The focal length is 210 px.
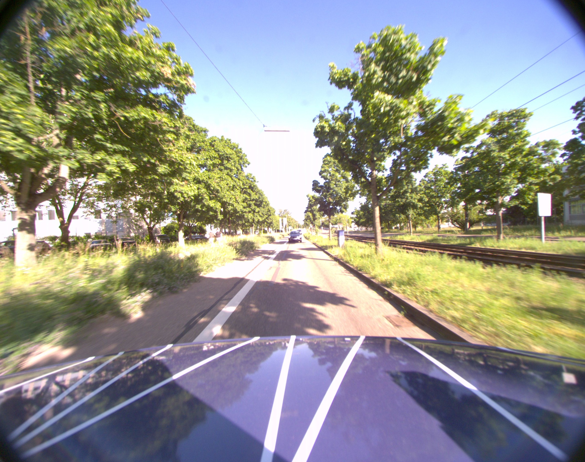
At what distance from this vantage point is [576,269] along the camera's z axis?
7.52 m

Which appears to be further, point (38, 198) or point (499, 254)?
point (499, 254)

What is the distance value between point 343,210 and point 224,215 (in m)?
17.4

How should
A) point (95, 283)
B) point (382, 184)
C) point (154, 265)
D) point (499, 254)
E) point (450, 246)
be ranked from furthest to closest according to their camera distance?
1. point (450, 246)
2. point (499, 254)
3. point (382, 184)
4. point (154, 265)
5. point (95, 283)

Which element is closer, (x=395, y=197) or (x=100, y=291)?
(x=100, y=291)

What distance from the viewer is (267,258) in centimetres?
1256

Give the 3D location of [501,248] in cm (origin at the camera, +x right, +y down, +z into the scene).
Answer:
(1332, 96, 1315)

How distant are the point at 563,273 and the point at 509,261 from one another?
359cm

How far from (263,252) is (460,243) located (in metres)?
16.2

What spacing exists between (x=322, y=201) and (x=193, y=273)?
15.3 meters

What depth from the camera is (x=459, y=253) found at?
12.9 m

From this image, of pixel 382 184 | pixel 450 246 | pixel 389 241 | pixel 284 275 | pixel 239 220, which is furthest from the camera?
pixel 239 220

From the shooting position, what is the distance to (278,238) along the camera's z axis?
37.7 meters

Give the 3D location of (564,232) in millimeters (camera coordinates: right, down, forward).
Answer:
(32282, -150, 24501)

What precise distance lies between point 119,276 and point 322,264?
7512mm

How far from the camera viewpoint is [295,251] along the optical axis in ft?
53.5

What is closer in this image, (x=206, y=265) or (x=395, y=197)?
(x=206, y=265)

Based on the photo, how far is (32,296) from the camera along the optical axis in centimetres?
279

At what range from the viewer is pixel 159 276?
5.49 meters

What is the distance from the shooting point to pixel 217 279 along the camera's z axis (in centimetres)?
745

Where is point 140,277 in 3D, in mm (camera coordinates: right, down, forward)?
(-3989, 1140, 5354)

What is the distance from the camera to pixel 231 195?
18772mm

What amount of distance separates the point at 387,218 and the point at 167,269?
62423 mm
